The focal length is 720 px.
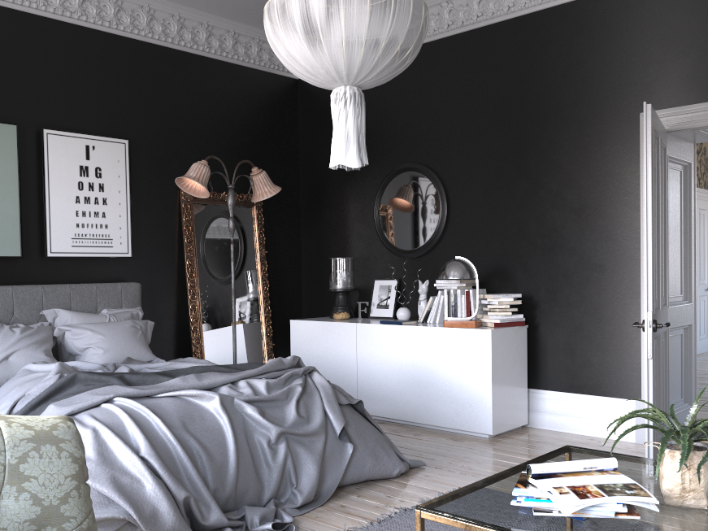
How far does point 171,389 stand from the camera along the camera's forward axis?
416cm

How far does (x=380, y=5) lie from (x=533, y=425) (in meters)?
4.10

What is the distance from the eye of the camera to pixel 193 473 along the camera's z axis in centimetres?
365

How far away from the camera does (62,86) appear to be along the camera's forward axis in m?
6.24

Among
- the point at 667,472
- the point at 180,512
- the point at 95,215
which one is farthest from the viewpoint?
the point at 95,215

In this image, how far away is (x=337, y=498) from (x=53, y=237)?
3410 millimetres

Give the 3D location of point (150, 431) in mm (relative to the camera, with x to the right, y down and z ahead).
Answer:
(-1055, 862, 3744)

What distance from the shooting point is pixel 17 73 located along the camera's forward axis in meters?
5.97

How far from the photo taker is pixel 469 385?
580cm

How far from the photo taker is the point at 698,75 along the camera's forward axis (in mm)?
5203

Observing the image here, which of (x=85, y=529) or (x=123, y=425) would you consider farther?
(x=123, y=425)

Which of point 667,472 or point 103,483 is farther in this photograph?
point 103,483

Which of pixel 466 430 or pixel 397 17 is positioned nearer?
pixel 397 17

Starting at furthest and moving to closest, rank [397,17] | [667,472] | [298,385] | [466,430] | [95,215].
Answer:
[95,215] > [466,430] > [298,385] > [397,17] > [667,472]

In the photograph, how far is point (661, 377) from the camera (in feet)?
15.8

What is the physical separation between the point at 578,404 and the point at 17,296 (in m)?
4.58

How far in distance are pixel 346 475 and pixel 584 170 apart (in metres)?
3.13

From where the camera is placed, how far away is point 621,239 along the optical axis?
5.60 meters

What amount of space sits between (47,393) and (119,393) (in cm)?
43

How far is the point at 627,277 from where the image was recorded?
5563mm

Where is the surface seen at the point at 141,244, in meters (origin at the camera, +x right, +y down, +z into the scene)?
(-1.97, -0.19, 6.72)

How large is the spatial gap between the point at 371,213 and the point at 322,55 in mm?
4198

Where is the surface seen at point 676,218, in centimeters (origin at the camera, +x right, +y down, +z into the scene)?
(257, -38, 570)
